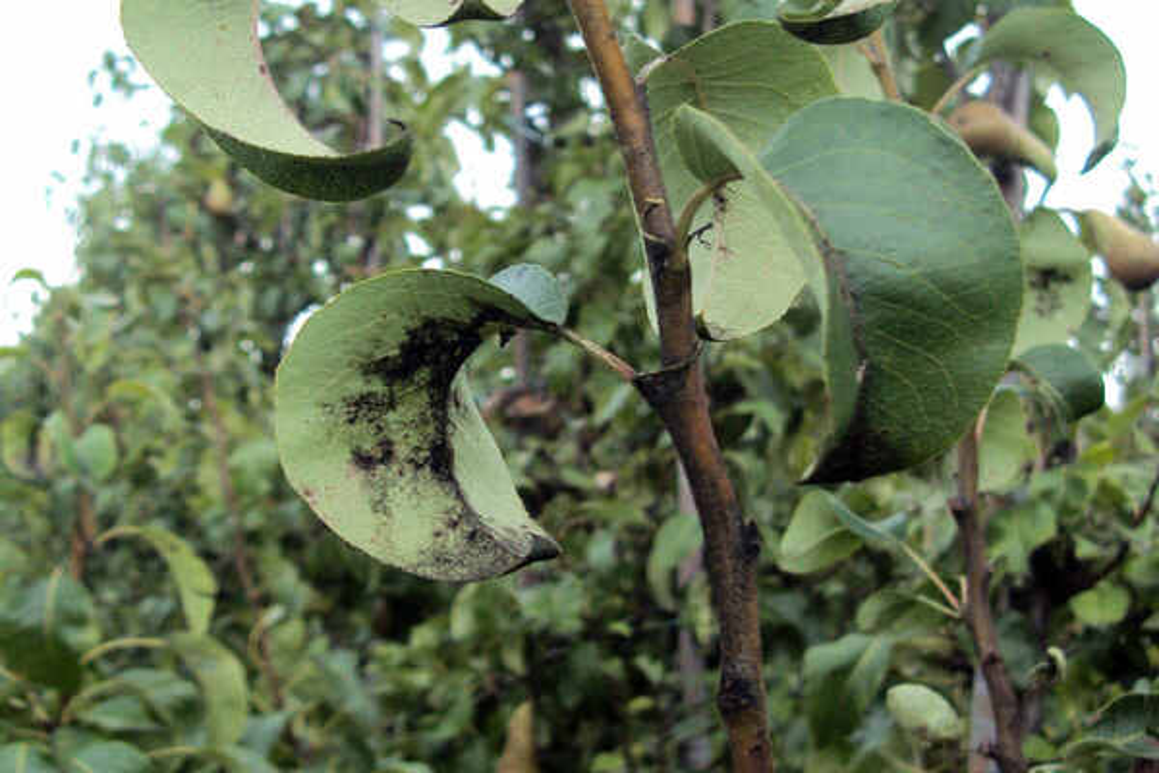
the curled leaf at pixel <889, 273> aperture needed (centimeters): 3.6
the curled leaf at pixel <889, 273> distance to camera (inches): 11.1
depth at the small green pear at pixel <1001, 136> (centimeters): 54.2
